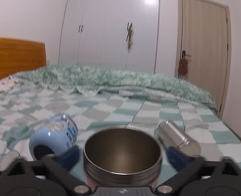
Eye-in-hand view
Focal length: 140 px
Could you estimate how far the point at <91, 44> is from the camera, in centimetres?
It's 226.3 centimetres away.
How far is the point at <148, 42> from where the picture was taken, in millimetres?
Roughly 2043 millimetres from the viewpoint.
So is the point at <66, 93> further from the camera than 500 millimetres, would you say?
Yes.
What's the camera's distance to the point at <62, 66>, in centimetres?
Somewhere near 134.1 centimetres.
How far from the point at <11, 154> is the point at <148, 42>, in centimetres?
I'd say 217.3 centimetres.
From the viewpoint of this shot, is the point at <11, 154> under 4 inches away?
No.
